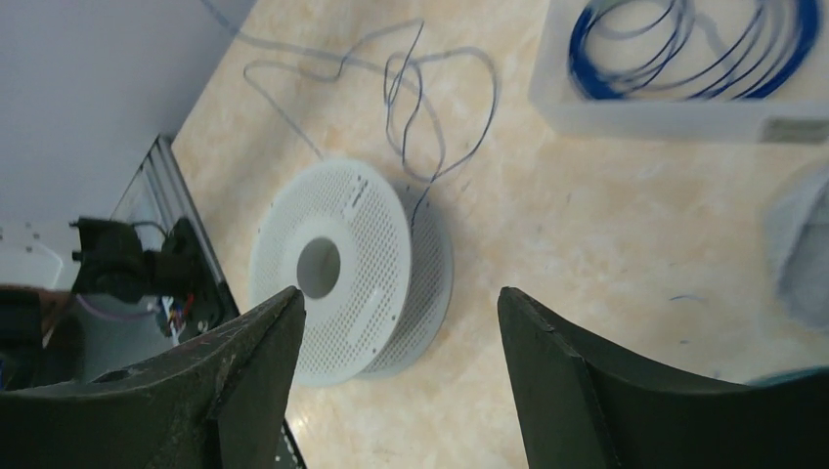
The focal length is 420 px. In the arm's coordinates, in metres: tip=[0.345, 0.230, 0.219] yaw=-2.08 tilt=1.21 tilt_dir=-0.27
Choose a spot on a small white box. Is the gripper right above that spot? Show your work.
Small white box: pixel (784, 117)
Spot straight below the gripper: (552, 327)
Gap right in the picture ≈ 0.145 m
Gap up in the picture ≈ 0.102 m
Picture right, in the arm's axes = (cos(yaw), sin(yaw)) = (cos(-2.08), sin(-2.08)) = (-0.487, -0.873)
Picture up, in the arm's axes = (-sin(yaw), cos(yaw)) = (0.873, -0.487)
Move = gap right × picture right + gap up × picture up = 0.145 × (-0.487, -0.873) + 0.102 × (0.873, -0.487) = (0.018, -0.176) m
Target = tip + move = (0.345, 0.230) + (0.018, -0.176) = (0.363, 0.054) m
Distance to move = √(0.018² + (-0.176)²) = 0.177 m
Lined up (within 0.02 m)? 0.177 ≥ 0.02, so no
